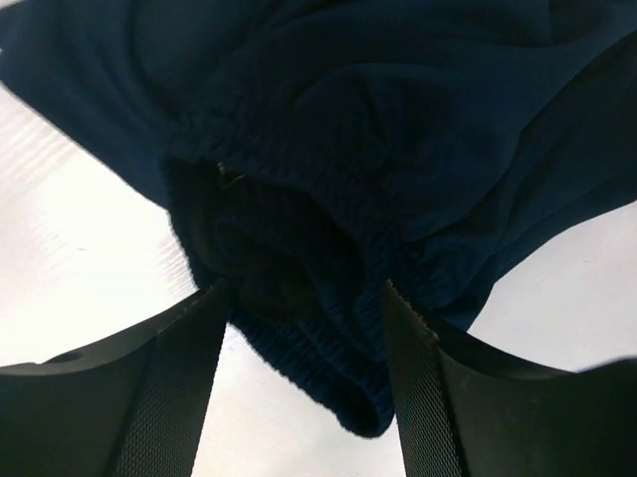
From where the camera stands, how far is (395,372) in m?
0.12

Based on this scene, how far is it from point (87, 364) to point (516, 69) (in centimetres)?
17.9

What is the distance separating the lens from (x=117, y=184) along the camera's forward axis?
0.19 m

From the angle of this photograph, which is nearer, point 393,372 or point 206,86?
point 393,372

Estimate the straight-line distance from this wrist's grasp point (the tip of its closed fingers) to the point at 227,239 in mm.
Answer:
39

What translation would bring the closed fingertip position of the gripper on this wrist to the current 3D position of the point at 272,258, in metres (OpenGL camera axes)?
(-0.014, 0.009, -0.019)

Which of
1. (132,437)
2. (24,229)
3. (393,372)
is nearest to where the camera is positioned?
(132,437)

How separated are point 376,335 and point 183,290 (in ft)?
0.37

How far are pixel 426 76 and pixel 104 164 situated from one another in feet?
0.47

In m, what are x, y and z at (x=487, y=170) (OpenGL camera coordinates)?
(0.077, 0.033, -0.177)

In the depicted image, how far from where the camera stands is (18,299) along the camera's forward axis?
0.21 metres

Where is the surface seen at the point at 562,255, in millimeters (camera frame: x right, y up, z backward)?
(164, -9, -259)

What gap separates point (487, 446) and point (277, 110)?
5.21 inches

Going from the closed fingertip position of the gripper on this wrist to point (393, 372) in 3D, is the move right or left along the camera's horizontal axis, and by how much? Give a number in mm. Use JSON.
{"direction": "right", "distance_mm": 30}

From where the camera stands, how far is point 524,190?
0.635 feet

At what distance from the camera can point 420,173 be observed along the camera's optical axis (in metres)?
0.17

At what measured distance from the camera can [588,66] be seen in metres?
0.18

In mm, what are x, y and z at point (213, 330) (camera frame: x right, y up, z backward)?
(-35, -30, -131)

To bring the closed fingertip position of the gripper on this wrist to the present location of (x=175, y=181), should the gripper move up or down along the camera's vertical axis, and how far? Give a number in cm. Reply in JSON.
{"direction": "up", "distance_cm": 4.1}

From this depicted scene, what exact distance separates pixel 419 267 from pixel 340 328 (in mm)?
48

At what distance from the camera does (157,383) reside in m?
0.09

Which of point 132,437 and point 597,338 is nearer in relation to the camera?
point 132,437

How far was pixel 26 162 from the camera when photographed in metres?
0.18

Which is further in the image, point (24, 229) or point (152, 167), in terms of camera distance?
point (24, 229)

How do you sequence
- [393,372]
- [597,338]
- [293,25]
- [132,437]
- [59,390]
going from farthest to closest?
[597,338] → [293,25] → [393,372] → [132,437] → [59,390]

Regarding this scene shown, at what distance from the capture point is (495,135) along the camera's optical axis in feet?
0.56

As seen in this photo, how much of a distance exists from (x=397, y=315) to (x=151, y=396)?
0.07 metres
